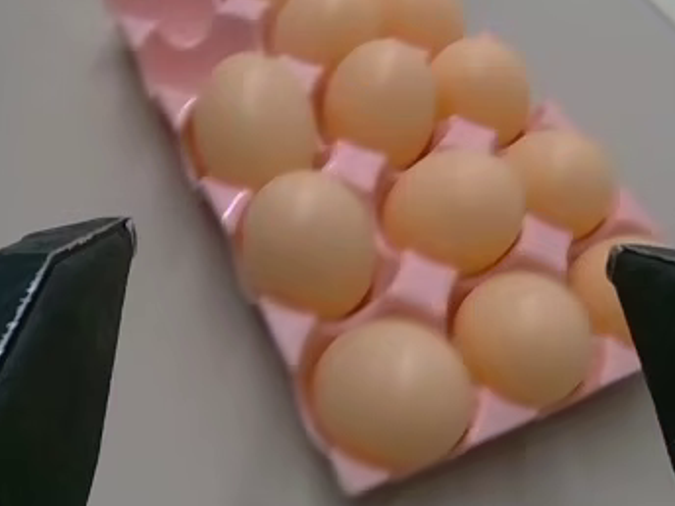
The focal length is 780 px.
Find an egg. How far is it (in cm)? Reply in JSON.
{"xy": [391, 389], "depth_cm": 19.2}
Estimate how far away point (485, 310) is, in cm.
21.5
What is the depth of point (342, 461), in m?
0.196
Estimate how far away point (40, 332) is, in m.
0.067
